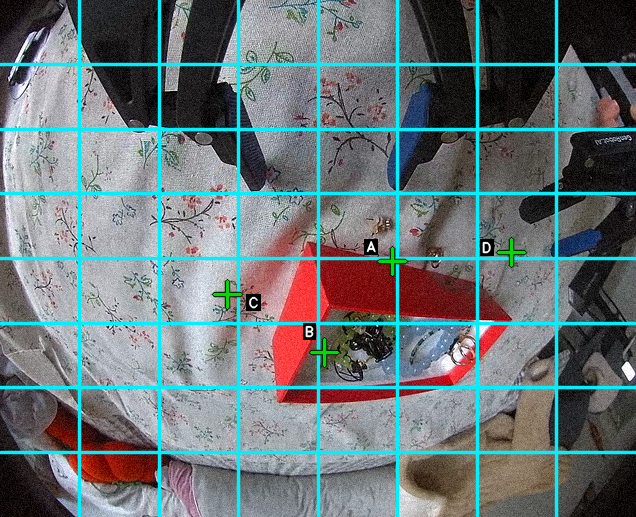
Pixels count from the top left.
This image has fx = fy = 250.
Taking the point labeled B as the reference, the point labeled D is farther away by 1.9in.
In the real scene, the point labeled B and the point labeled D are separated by 8.0in, point to point.
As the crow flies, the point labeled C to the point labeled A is 4.6in.
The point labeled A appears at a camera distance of 6.7in.
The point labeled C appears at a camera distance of 6.1in.
